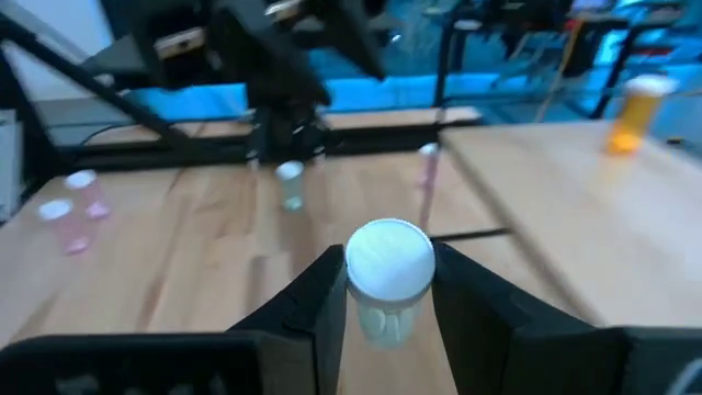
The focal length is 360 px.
The z-distance from the camera to the white cap @ 388,263 is 98 millimetres.
The z-distance from the camera to the point at 507,127 is 351 millimetres.
The z-distance from the camera to the point at 10,309 is 342 millimetres.
The z-distance from the camera to the point at 593,20 is 2223 millimetres.
